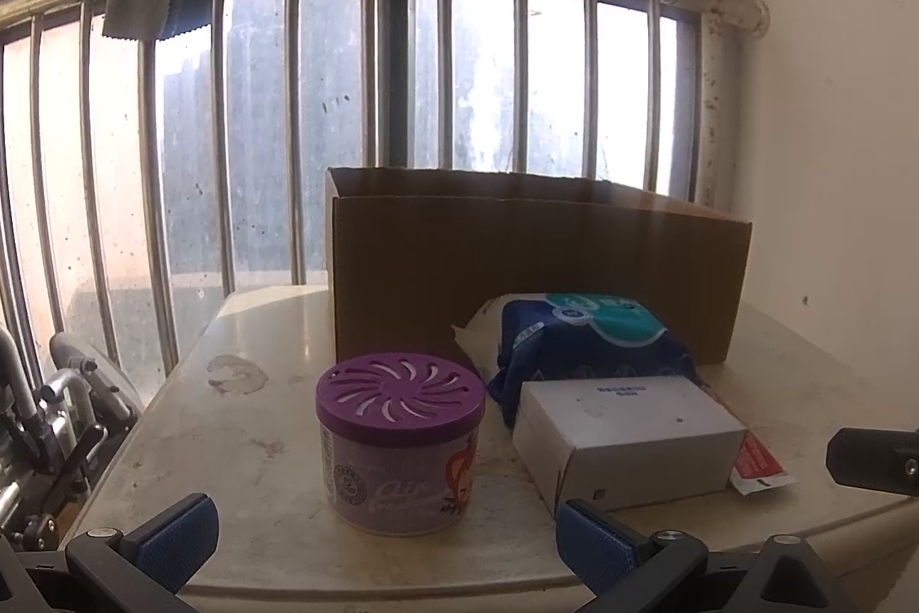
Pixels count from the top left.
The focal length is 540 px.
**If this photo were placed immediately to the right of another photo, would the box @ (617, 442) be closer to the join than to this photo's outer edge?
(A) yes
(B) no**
B

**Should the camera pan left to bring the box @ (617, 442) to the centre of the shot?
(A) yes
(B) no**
B

